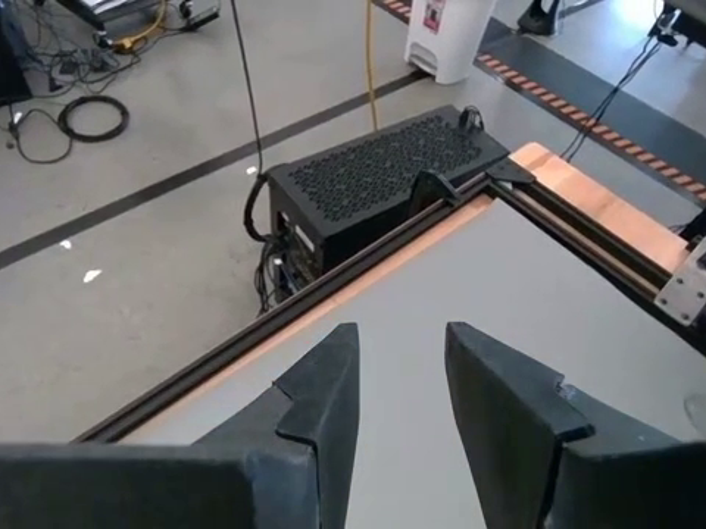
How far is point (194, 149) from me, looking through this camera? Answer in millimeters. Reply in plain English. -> The camera sees point (194, 149) at a depth of 1943 mm.
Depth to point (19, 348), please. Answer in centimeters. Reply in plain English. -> From where the picture was taken, point (19, 348) is about 135.7 cm away.
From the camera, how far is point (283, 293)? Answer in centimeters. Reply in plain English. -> The z-distance from the camera to point (283, 293) is 125.2 cm.
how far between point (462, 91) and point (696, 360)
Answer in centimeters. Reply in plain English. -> Straight-line distance, point (462, 91) to point (696, 360): 208.7 cm.
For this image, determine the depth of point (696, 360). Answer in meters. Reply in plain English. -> From where the picture was taken, point (696, 360) is about 0.581 m away.
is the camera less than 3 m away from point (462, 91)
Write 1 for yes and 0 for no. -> 1
